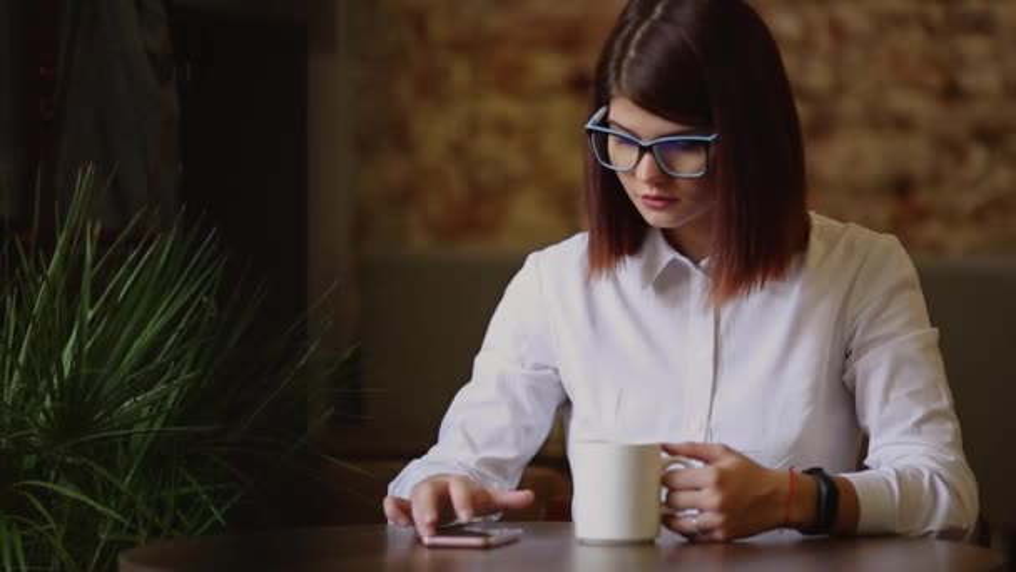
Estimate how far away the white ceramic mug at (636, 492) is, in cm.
243.4
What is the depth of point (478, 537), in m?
2.481
